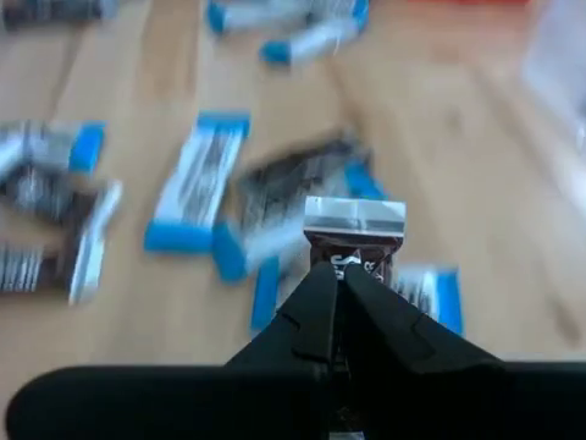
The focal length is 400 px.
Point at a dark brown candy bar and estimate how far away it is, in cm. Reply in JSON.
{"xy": [354, 226], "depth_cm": 11.7}
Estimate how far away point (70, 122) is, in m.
0.24
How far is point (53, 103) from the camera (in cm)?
25.4
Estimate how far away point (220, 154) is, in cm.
22.3
